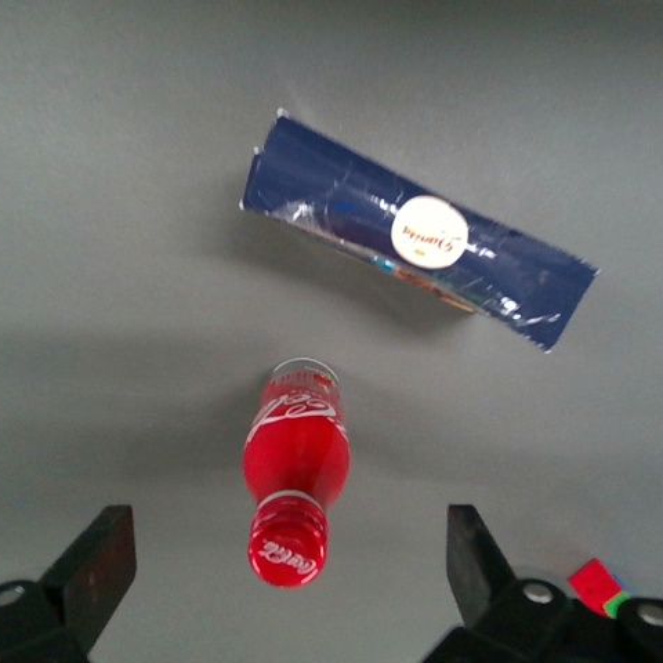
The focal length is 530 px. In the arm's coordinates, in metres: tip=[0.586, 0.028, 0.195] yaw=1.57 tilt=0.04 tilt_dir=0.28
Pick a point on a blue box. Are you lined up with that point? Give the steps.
Blue box: pixel (419, 231)
Spot straight below the gripper: (297, 406)
Gap right in the picture ~ 0.054 m
Gap up in the picture ~ 0.082 m
Picture right, in the arm's axes = (cos(yaw), sin(yaw)) = (cos(1.57), sin(1.57)) = (0.001, 1.000)
Picture up, in the arm's axes = (-sin(yaw), cos(yaw)) = (-1.000, 0.001)
Move = gap right * picture right + gap up * picture up = 0.054 * (0.001, 1.000) + 0.082 * (-1.000, 0.001) = (-0.082, 0.054) m
New position = tip + move = (0.586, 0.028) + (-0.082, 0.054) = (0.504, 0.082) m
Distance to move = sqrt((-0.082)**2 + 0.054**2) = 0.098 m
Lined up (within 0.02 m)? 0.098 >= 0.02, so no
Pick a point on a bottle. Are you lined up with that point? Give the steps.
Bottle: pixel (296, 471)
Spot straight below the gripper: (297, 406)
Gap right in the picture ~ 0.001 m
Gap up in the picture ~ -0.016 m
Picture right, in the arm's axes = (cos(yaw), sin(yaw)) = (cos(1.57), sin(1.57)) = (0.001, 1.000)
Picture up, in the arm's axes = (-sin(yaw), cos(yaw)) = (-1.000, 0.001)
Move = gap right * picture right + gap up * picture up = 0.001 * (0.001, 1.000) + (-0.016) * (-1.000, 0.001) = (0.016, 0.001) m
New position = tip + move = (0.586, 0.028) + (0.016, 0.001) = (0.602, 0.029) m
Distance to move = sqrt(0.016**2 + 0.001**2) = 0.016 m
Lined up (within 0.02 m)? 0.016 < 0.02, so yes
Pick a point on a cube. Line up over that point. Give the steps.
Cube: pixel (598, 580)
Spot straight below the gripper: (297, 406)
Gap right in the picture ~ 0.205 m
Gap up in the picture ~ -0.161 m
Picture right, in the arm's axes = (cos(yaw), sin(yaw)) = (cos(1.57), sin(1.57)) = (0.001, 1.000)
Picture up, in the arm's axes = (-sin(yaw), cos(yaw)) = (-1.000, 0.001)
Move = gap right * picture right + gap up * picture up = 0.205 * (0.001, 1.000) + (-0.161) * (-1.000, 0.001) = (0.161, 0.205) m
New position = tip + move = (0.586, 0.028) + (0.161, 0.205) = (0.747, 0.233) m
Distance to move = sqrt(0.161**2 + 0.205**2) = 0.261 m
Lined up to begin with (within 0.02 m)? 0.261 >= 0.02, so no
